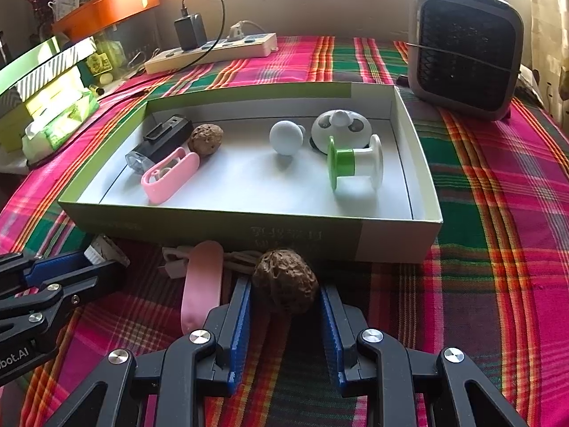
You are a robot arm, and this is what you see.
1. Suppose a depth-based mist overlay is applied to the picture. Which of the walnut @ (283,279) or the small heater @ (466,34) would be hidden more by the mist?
the small heater
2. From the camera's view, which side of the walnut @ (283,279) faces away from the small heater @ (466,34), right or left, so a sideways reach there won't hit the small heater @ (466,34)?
left
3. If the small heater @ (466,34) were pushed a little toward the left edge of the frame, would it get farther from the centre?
no
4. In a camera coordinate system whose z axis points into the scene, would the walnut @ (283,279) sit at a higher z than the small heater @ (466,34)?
no
